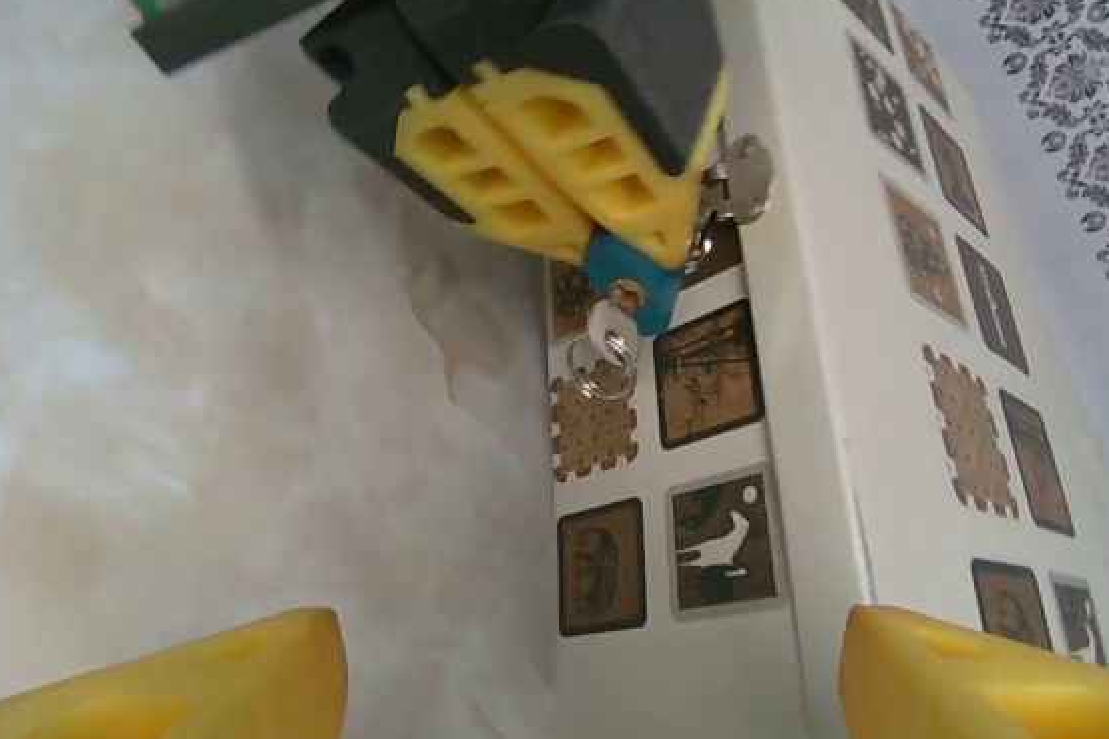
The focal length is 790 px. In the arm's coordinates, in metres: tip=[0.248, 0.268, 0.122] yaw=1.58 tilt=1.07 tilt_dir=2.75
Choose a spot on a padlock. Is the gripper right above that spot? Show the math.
Padlock: pixel (623, 272)
Spot straight below the gripper: (296, 706)
Gap right in the image ~ 0.027 m
Gap up in the image ~ 0.078 m
Image right, in the arm's axes = (cos(yaw), sin(yaw)) = (cos(1.58), sin(1.58)) = (-0.009, 1.000)
Image up, in the arm's axes = (-sin(yaw), cos(yaw)) = (-1.000, -0.009)
Move = gap right * image right + gap up * image up = 0.027 * (-0.009, 1.000) + 0.078 * (-1.000, -0.009) = (-0.078, 0.026) m
Goal = tip + move = (0.248, 0.268) + (-0.078, 0.026) = (0.170, 0.294) m
Distance to move = sqrt((-0.078)**2 + 0.026**2) = 0.082 m
Lined up (within 0.02 m)? 0.082 >= 0.02, so no
